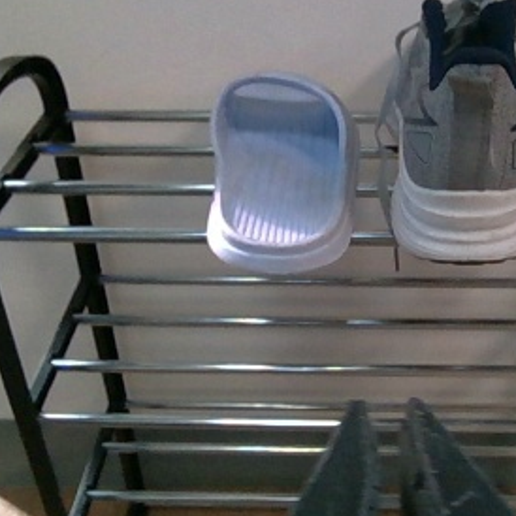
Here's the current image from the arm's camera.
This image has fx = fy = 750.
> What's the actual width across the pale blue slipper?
approximately 8.8cm
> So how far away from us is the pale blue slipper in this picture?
approximately 47.9cm
